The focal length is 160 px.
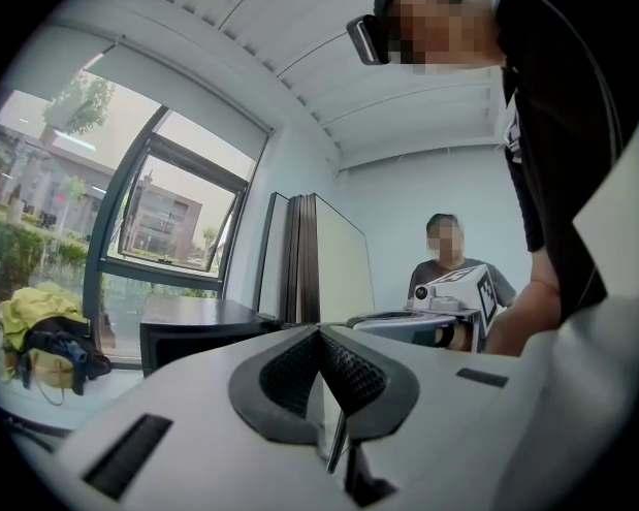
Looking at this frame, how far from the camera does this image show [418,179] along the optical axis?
1.465 m

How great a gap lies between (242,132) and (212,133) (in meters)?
0.292

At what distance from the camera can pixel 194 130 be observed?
0.820 meters

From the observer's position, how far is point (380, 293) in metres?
1.485

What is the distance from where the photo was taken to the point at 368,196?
1.778 metres

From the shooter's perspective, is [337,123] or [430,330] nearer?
[430,330]

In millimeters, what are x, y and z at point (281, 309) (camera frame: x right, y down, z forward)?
(-246, 347, 959)

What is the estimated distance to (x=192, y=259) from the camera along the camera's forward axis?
3.319 ft

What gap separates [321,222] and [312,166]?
942mm

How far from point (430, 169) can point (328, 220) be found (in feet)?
4.643

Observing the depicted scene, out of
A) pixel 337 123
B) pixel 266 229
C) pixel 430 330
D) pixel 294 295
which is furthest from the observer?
pixel 337 123

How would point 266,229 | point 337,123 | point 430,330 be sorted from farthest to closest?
1. point 337,123
2. point 266,229
3. point 430,330

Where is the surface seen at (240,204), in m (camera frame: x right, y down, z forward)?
(-0.665, -0.424, 1.185)

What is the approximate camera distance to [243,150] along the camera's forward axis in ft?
3.675

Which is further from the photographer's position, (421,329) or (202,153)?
(202,153)

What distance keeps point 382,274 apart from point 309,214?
98.9 cm

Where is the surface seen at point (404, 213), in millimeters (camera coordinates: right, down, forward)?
(898, -448, 1504)

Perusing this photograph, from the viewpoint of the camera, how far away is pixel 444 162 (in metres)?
1.314

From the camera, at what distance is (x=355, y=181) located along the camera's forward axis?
1917 millimetres

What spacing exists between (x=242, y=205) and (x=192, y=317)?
107.9cm

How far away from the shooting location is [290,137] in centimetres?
129.6

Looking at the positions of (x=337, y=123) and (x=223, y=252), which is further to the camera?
(x=337, y=123)

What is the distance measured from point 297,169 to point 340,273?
106.0cm
